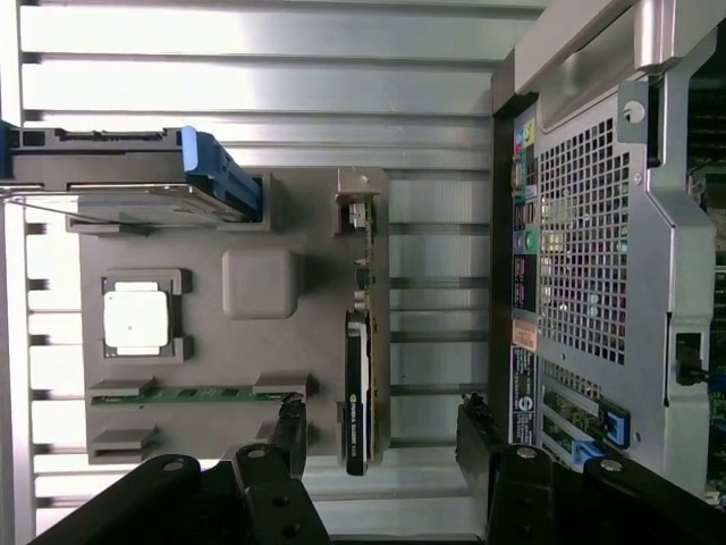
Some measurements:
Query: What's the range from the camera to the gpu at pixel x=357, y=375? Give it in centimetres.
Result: 24.8 centimetres
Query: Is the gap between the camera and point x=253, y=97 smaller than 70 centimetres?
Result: yes
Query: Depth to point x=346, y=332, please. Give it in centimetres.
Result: 25.2 centimetres
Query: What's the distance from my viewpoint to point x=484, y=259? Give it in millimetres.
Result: 331 millimetres
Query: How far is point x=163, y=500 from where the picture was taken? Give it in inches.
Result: 3.5 inches
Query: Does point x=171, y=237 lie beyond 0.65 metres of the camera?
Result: no
